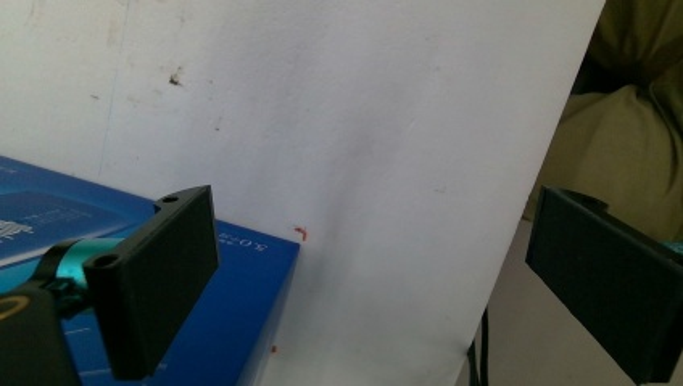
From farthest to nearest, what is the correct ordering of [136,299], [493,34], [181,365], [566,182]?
[566,182] > [493,34] > [181,365] > [136,299]

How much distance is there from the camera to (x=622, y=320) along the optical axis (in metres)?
0.071

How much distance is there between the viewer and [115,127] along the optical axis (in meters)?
0.243

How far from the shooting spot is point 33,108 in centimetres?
24.3

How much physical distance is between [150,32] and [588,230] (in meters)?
0.266

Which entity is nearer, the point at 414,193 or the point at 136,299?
the point at 136,299

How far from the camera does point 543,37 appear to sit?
0.225 meters

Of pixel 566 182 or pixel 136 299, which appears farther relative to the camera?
pixel 566 182

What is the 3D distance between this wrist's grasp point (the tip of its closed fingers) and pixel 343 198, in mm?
133

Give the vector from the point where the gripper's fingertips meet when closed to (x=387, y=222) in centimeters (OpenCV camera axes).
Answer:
(2.3, 1.4, 13.5)

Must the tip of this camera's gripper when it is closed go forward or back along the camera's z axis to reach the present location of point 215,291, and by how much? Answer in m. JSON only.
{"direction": "forward", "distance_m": 0.054}

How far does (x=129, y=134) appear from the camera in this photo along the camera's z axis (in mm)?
244

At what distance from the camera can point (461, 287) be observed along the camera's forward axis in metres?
0.254

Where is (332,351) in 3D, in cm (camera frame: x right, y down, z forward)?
(-0.7, 12.1, 26.5)

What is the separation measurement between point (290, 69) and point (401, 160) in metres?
0.096

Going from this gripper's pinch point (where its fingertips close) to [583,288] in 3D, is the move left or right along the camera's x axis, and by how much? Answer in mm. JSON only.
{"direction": "right", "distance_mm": 47}

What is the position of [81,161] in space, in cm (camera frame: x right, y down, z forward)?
(-18.6, -2.3, 24.8)

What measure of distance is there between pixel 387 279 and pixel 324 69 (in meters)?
0.153

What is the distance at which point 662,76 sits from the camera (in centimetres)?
37.3

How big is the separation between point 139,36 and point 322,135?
14.0cm

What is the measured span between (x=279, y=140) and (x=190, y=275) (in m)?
0.164

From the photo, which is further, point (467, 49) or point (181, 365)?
point (467, 49)

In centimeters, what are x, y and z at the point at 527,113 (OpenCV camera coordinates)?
(12.4, -5.4, 23.3)

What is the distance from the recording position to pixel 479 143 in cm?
23.7

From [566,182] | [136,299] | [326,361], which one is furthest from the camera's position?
[566,182]

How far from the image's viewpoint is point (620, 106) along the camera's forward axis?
0.367 m

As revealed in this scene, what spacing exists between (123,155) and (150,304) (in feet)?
0.712
